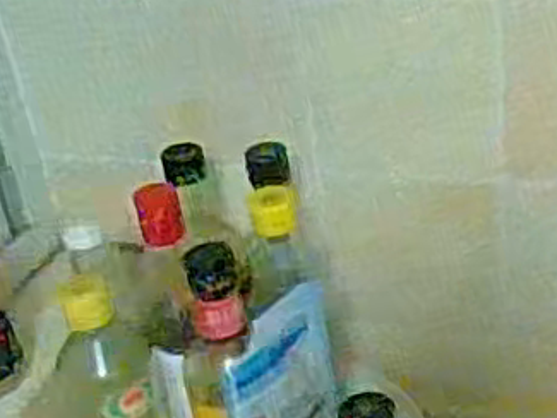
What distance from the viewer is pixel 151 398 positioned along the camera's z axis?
0.72 metres

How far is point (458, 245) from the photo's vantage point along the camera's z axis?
2.737 feet

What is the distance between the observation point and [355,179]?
0.84 metres

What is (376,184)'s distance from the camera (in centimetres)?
84.2

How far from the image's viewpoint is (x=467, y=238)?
83.2cm

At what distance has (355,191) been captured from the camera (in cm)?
84.7

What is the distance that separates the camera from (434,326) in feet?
2.79

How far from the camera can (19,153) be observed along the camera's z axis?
0.90 meters

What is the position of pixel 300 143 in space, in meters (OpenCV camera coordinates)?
(0.019, -0.052, 0.844)

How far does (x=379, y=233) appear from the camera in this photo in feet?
2.79

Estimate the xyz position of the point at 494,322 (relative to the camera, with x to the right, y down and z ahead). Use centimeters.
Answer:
(17.7, 9.3, 84.5)

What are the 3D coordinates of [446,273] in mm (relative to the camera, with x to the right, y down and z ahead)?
(136, 52, 840)
